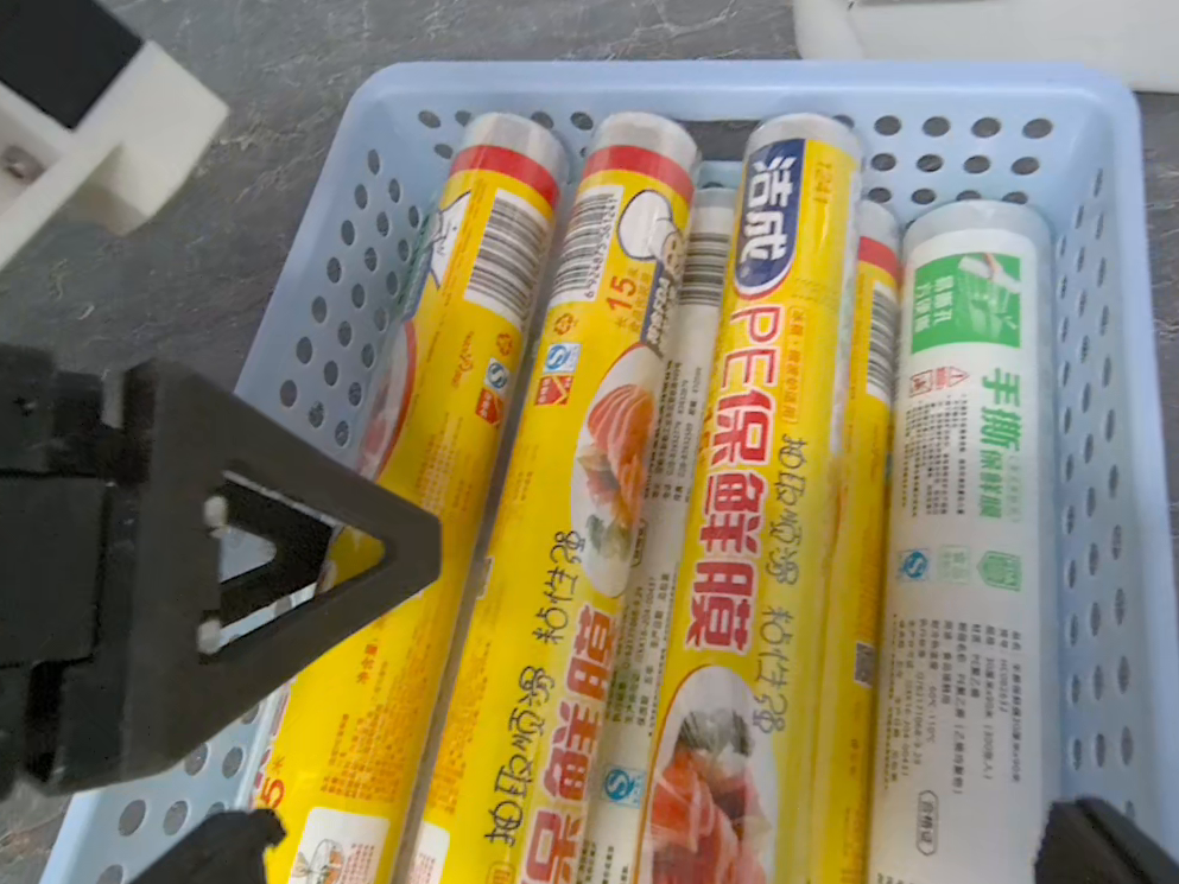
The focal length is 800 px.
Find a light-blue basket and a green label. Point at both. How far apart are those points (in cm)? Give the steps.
Light-blue basket: at (970, 129), depth ≈ 25.5 cm
Green label: at (963, 287), depth ≈ 25.5 cm
Offset across the image ≈ 4.7 cm
Depth offset = 25.5 − 25.5 = 0.0 cm
Total distance = √(offset across the image² + depth offset²) = √(4.7² + 0.0²) = 4.7 cm
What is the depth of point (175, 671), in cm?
14.2
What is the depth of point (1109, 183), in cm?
22.5
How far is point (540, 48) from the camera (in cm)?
40.6
